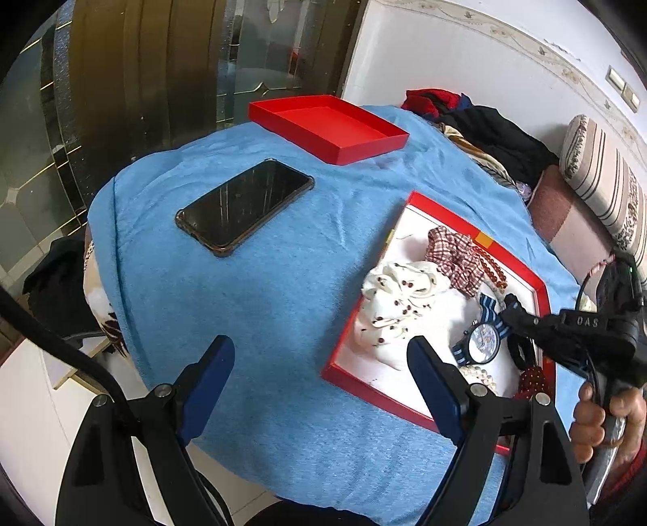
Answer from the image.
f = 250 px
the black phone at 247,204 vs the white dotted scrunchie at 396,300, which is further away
The black phone is the farther one.
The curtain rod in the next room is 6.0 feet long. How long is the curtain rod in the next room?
The curtain rod in the next room is 6.0 feet long.
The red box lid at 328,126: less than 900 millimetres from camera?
yes
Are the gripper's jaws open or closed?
Open
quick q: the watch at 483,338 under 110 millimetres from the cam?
no
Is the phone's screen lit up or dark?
It's dark
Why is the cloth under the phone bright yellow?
It isn't yellow; it's blue
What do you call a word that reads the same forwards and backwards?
A word that reads the same in both directions is called a palindrome.
